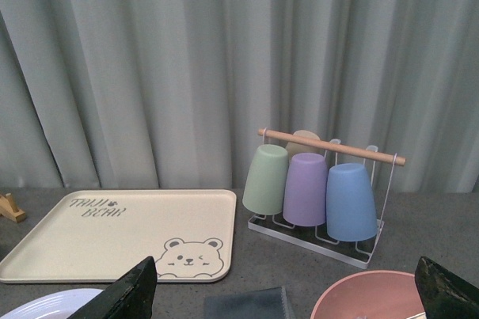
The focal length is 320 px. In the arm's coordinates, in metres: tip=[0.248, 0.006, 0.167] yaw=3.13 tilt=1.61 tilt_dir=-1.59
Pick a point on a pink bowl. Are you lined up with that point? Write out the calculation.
Pink bowl: at (384, 296)
Where the gripper would land, going straight down: below the image
Gap right in the image ≈ 0.147 m
Gap up in the image ≈ 0.205 m
Image right, in the arm's axes = (cos(yaw), sin(yaw)) = (cos(3.13), sin(3.13)) = (-1.000, 0.012)
Image up, in the arm's axes = (-sin(yaw), cos(yaw)) = (-0.012, -1.000)
Move = gap right × image right + gap up × image up = 0.147 × (-1.000, 0.012) + 0.205 × (-0.012, -1.000) = (-0.149, -0.203) m
Target = tip + move = (0.248, 0.006) + (-0.149, -0.203) = (0.099, -0.197) m
Distance to move = √((-0.149)² + (-0.203)²) = 0.252 m
Lined up (within 0.02 m)? 0.252 ≥ 0.02, so no
